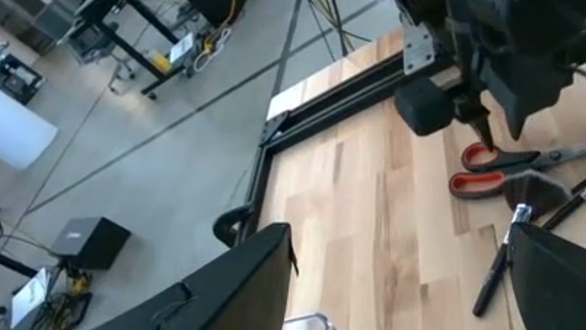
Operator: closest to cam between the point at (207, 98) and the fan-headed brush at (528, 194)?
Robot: The fan-headed brush at (528, 194)
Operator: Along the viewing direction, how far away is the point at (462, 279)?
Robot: 44.4 centimeters
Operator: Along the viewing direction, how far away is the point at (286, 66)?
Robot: 333.5 centimeters
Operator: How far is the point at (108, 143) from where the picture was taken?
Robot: 486.2 centimeters
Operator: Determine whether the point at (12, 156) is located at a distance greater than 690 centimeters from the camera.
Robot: No
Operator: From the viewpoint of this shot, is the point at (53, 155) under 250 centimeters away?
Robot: No
